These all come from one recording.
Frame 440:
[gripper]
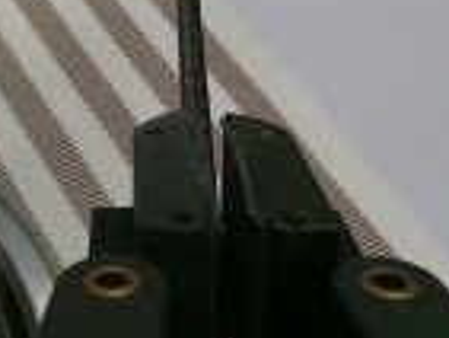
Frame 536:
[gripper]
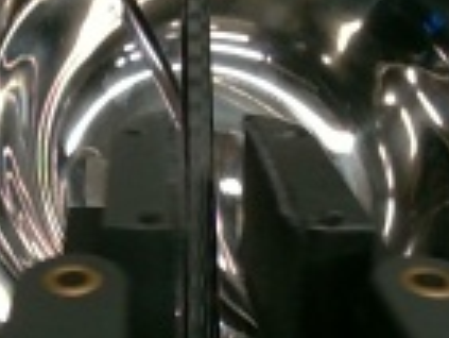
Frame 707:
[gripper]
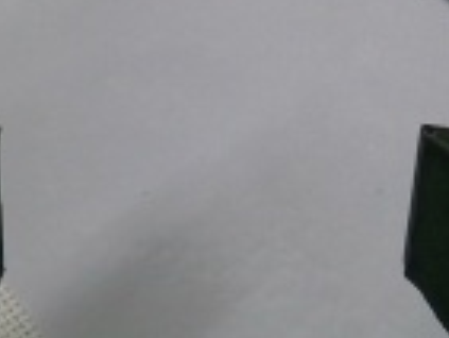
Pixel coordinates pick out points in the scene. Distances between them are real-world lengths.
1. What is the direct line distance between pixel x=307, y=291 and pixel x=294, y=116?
about 4.1 centimeters
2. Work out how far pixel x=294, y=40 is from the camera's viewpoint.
about 17.1 centimeters
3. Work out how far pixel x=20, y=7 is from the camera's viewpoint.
about 16.3 centimeters
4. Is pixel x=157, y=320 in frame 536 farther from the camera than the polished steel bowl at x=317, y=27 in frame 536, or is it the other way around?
the polished steel bowl at x=317, y=27 in frame 536
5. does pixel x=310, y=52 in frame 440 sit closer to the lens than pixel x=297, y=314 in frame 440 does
no
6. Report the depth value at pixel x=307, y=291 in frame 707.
about 14.4 centimeters
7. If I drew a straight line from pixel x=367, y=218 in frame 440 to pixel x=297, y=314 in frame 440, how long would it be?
about 15.2 centimeters
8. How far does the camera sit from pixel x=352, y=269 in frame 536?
about 7.6 centimeters
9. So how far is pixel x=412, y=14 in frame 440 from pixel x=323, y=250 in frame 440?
about 22.5 centimeters
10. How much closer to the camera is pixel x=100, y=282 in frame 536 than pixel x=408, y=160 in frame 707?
9.2 centimeters
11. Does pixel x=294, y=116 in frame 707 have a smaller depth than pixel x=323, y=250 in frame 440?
no
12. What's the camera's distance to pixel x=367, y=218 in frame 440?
about 22.6 centimeters
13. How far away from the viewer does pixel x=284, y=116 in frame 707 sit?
about 16.1 centimeters
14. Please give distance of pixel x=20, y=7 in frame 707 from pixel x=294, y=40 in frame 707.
about 6.8 centimeters
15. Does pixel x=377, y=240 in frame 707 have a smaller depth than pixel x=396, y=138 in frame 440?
yes
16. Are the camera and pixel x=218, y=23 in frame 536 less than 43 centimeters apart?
yes
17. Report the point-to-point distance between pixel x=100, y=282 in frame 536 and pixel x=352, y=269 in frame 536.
about 2.7 centimeters
